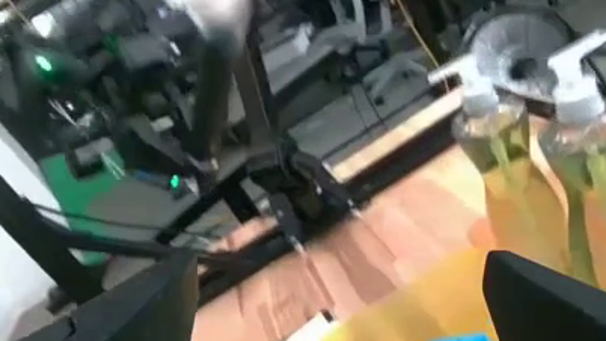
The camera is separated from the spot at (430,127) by 35.1 in.
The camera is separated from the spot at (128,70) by 18.7 in.
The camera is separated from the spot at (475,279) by 19.6 in.
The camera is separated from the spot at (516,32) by 86.6 in.
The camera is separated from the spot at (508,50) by 86.9 in.
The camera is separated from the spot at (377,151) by 37.0 in.
